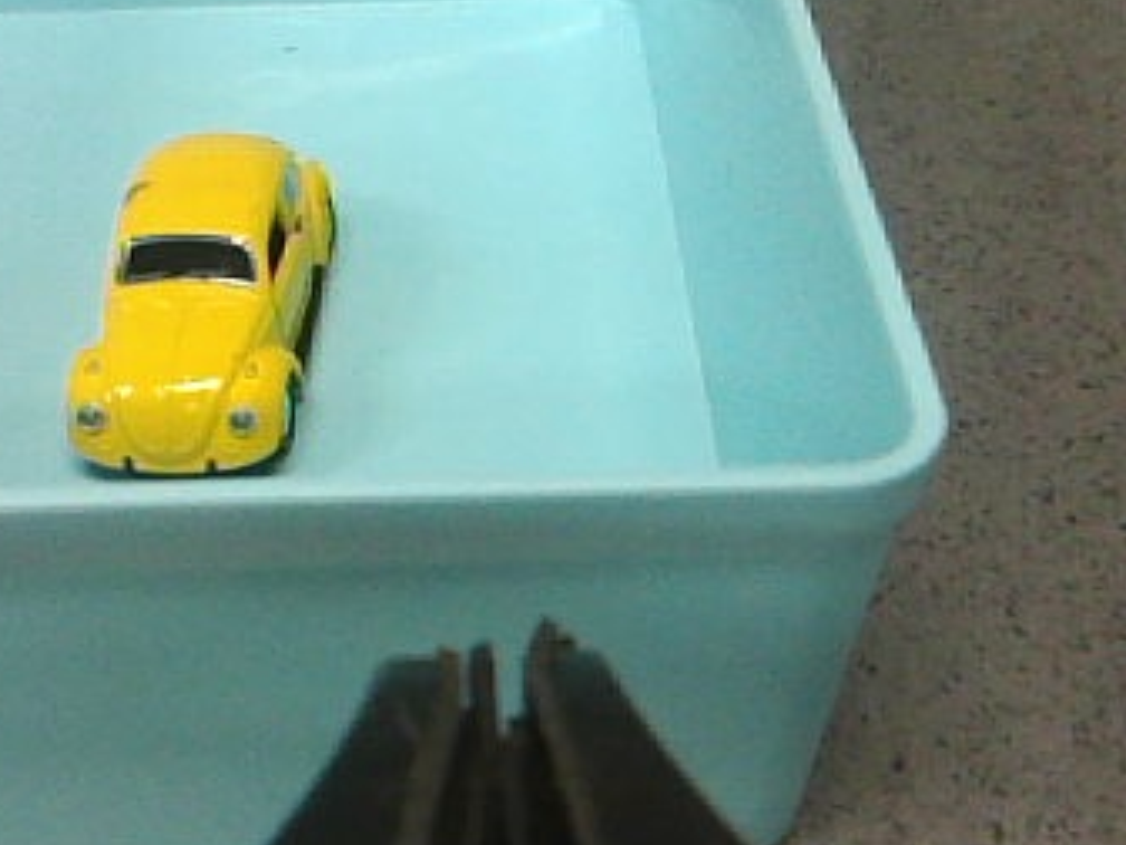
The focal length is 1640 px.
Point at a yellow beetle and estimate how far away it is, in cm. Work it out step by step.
Pixel: (192, 373)
Opposite edges: (107, 285), (310, 330)
Size in the image = sqrt((310 - 107)^2 + (330 - 285)^2) = 208 px
Real size: about 4.6 cm
Depth = focal length * real size / size in the image = 1640 * 4.6 / 208 = 36.3 cm
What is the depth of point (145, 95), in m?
0.470
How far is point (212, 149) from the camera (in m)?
0.374
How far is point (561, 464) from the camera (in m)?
0.354
